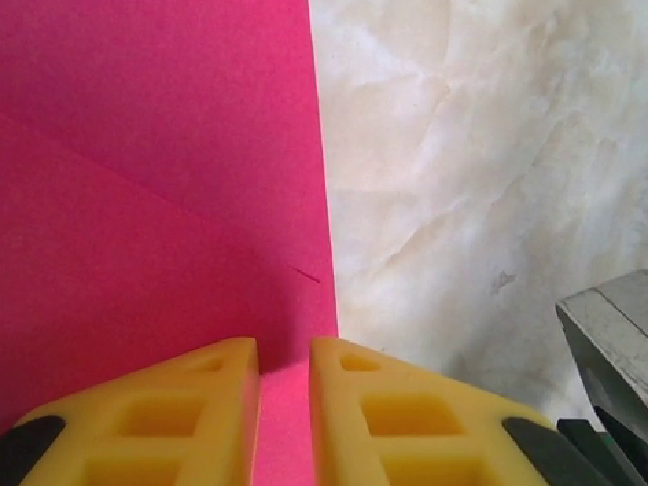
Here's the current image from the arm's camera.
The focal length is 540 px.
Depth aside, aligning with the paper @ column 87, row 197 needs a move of 0.024 m left and 0.039 m up.
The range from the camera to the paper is 0.066 m.
